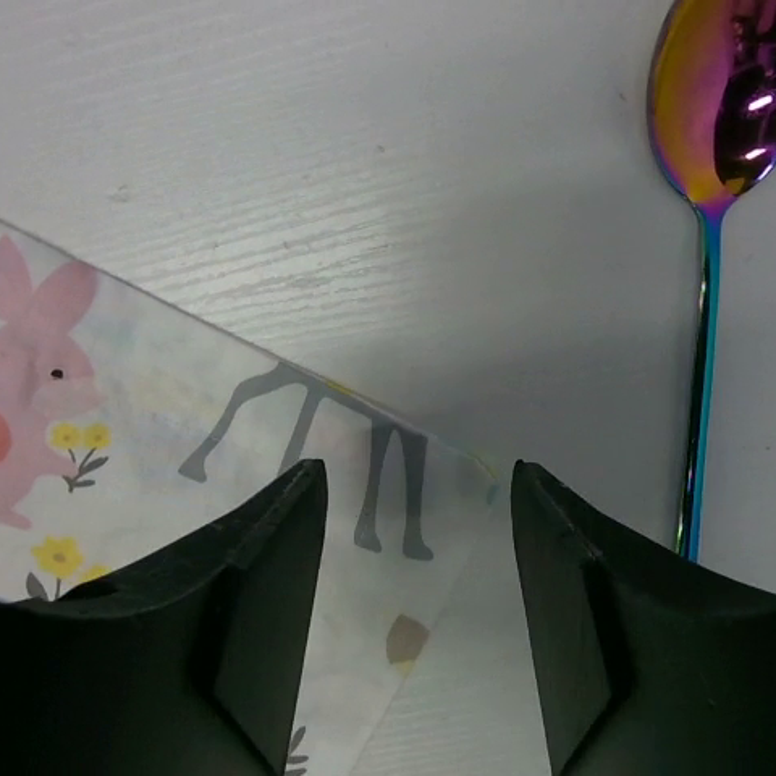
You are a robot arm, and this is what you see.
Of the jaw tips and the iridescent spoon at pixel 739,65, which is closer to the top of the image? The iridescent spoon at pixel 739,65.
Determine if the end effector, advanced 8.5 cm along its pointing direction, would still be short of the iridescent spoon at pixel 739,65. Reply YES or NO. NO.
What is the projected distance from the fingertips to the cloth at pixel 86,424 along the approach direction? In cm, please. Approx. 2.0 cm.
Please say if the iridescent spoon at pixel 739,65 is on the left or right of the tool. Right.
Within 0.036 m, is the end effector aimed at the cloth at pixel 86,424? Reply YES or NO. NO.
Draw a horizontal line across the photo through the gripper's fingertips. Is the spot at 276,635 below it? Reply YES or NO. YES.
